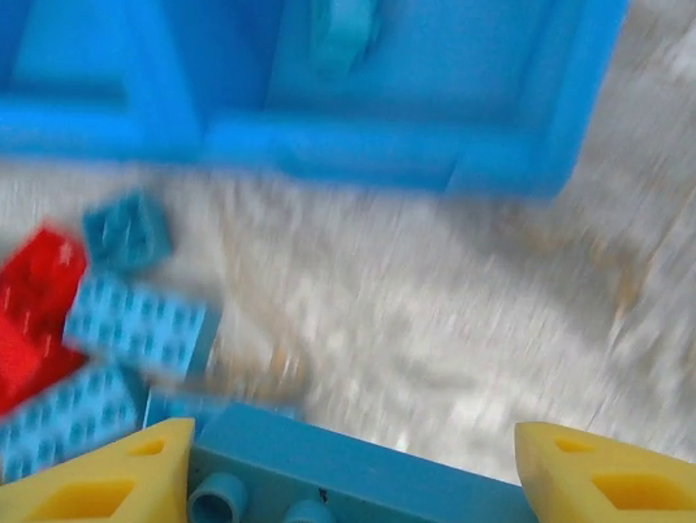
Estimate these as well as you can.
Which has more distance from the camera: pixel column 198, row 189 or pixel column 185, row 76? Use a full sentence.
Given pixel column 185, row 76 and pixel column 198, row 189, the farther one from the lens is pixel column 198, row 189.

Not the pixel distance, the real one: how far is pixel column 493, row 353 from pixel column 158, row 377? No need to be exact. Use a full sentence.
The distance separating pixel column 493, row 353 and pixel column 158, row 377 is roughly 16 cm.

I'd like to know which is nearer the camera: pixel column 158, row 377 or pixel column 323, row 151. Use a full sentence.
Measured from the camera, the closer of pixel column 158, row 377 and pixel column 323, row 151 is pixel column 323, row 151.

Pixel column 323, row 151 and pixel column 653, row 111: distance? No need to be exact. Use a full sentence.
Measured point to point, pixel column 323, row 151 and pixel column 653, row 111 are 16 cm apart.

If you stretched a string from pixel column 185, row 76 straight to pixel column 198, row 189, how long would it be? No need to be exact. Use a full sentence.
Measured point to point, pixel column 185, row 76 and pixel column 198, row 189 are 8 cm apart.

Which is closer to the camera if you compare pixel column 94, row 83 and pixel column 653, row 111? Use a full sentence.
When pixel column 94, row 83 and pixel column 653, row 111 are compared by distance to the camera, the closer is pixel column 653, row 111.

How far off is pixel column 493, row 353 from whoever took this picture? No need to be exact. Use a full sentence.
Pixel column 493, row 353 appears at a camera distance of 22 cm.

